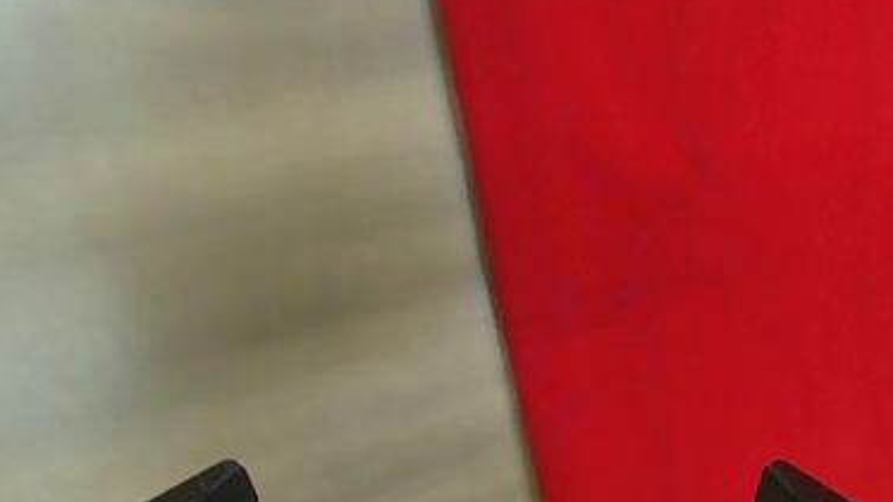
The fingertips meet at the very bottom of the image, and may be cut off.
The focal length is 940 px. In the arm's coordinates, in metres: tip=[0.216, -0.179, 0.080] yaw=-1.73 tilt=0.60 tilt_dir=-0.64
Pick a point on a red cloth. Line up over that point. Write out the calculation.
Red cloth: pixel (844, 70)
Spot straight below the gripper: (416, 346)
Gap right in the picture ~ 0.103 m
Gap up in the picture ~ 0.058 m
Picture right, in the arm's axes = (cos(yaw), sin(yaw)) = (cos(-1.73), sin(-1.73)) = (-0.159, -0.987)
Picture up, in the arm's axes = (-sin(yaw), cos(yaw)) = (0.987, -0.159)
Move = gap right * picture right + gap up * picture up = 0.103 * (-0.159, -0.987) + 0.058 * (0.987, -0.159) = (0.041, -0.111) m
New position = tip + move = (0.216, -0.179) + (0.041, -0.111) = (0.257, -0.290) m
Distance to move = sqrt(0.041**2 + (-0.111)**2) = 0.118 m
Already lined up (within 0.02 m)? 0.118 >= 0.02, so no
